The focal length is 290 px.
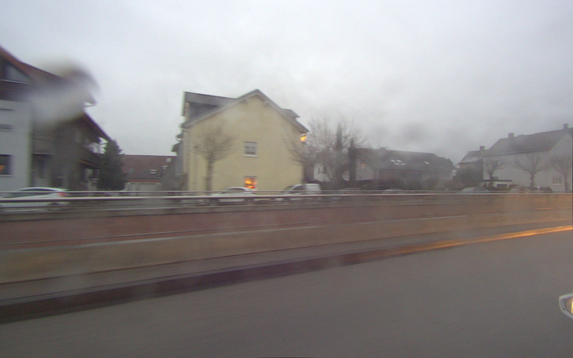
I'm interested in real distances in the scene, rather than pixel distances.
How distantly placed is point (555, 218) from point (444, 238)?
24.6ft

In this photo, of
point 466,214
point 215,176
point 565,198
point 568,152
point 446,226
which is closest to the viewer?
point 446,226

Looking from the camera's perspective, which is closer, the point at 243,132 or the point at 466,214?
the point at 466,214

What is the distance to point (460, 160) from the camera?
57553 mm

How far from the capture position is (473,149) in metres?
58.3

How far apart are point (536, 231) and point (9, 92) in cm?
2740

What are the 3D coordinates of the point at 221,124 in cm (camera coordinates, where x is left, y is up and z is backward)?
(552, 443, -2409)

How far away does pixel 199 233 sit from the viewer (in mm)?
13284

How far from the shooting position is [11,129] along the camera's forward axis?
59.7ft

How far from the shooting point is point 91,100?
2663 centimetres

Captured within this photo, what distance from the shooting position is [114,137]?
47544 millimetres

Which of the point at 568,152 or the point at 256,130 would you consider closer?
the point at 256,130

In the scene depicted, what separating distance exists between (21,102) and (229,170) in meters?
13.8

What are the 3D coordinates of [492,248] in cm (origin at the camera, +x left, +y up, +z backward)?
(-467, -149, -674)

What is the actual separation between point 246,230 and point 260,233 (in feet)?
2.64

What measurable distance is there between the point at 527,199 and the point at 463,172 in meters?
41.0

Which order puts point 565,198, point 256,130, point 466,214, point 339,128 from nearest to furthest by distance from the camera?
point 466,214 → point 565,198 → point 256,130 → point 339,128

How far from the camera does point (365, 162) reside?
21.9m

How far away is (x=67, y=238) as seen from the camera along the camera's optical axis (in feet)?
35.4

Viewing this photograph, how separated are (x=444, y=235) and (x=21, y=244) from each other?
13.4 m

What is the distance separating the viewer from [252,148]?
25463 millimetres

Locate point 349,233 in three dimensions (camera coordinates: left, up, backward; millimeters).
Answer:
(-1390, -1147, -6668)

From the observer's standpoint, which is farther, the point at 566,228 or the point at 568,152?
the point at 568,152
